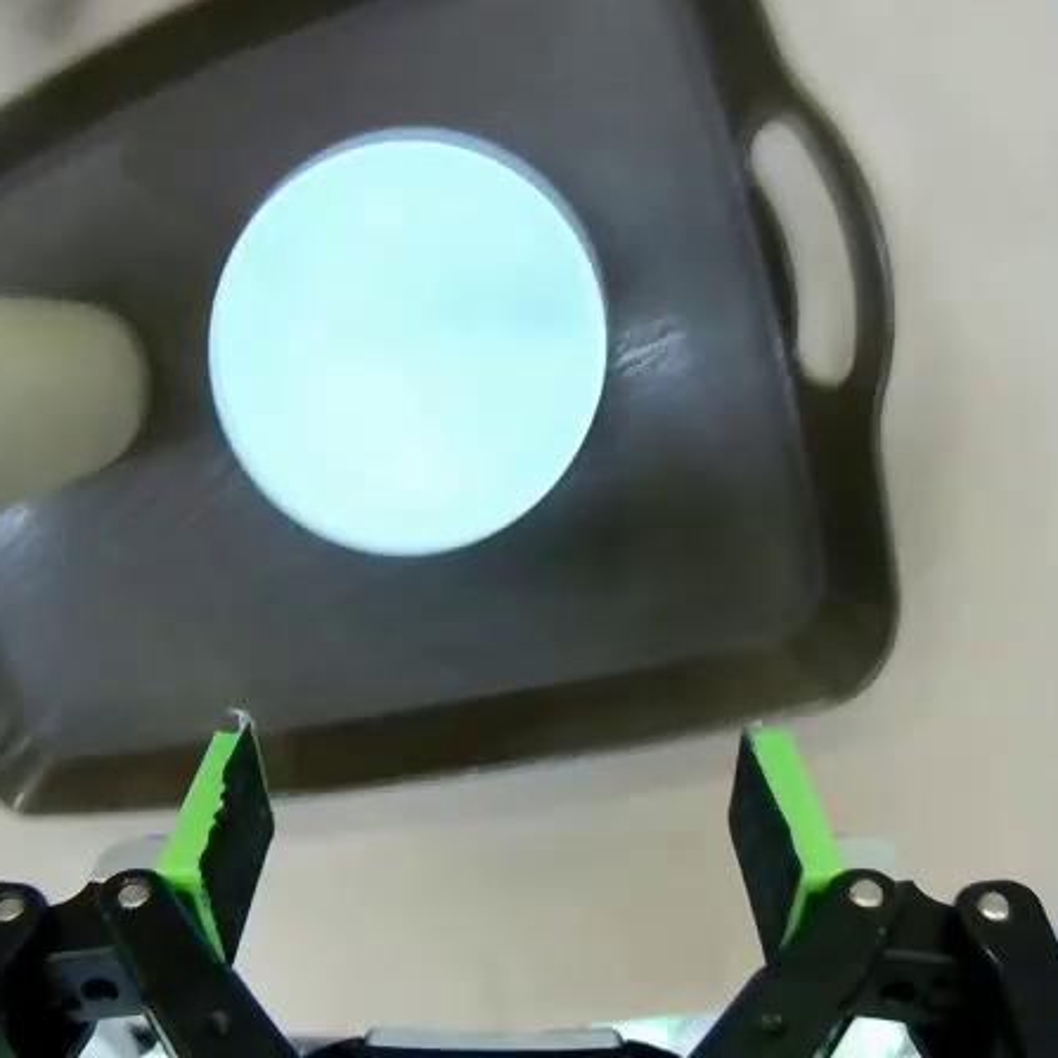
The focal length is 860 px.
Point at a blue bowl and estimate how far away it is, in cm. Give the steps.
Location: (408, 346)
Endpoints: (408, 131), (408, 555)
Size in the image = 555 - 131 = 424 px
True size: about 11.8 cm
Distance from the camera = focal length * true size / size in the image = 860 * 11.8 / 424 = 23.9 cm
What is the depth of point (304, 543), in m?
0.309
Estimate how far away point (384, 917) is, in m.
0.347
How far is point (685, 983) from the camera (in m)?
0.329
